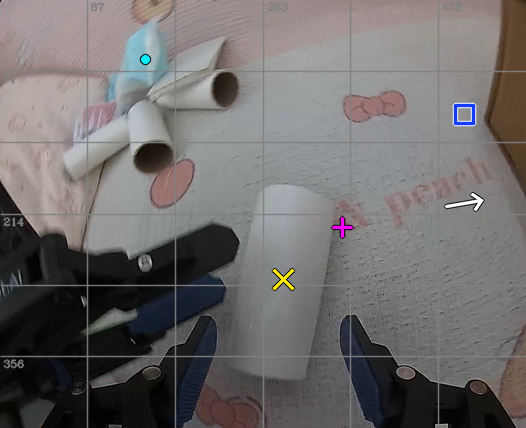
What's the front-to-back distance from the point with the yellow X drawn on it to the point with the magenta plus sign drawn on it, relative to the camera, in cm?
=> From the viewpoint, the point with the magenta plus sign drawn on it is farther than the point with the yellow X drawn on it by approximately 3.1 centimeters.
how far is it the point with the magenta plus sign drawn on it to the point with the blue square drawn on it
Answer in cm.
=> distance from the point with the magenta plus sign drawn on it to the point with the blue square drawn on it is roughly 14.0 centimeters
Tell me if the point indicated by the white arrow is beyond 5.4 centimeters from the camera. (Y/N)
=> Y
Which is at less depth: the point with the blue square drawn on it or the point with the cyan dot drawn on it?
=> The point with the blue square drawn on it and the point with the cyan dot drawn on it differ in depth, and the closer of them is the point with the blue square drawn on it.
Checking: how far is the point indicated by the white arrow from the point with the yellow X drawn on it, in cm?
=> Taking depth into account, the point indicated by the white arrow and the point with the yellow X drawn on it are 13.5 centimeters apart.
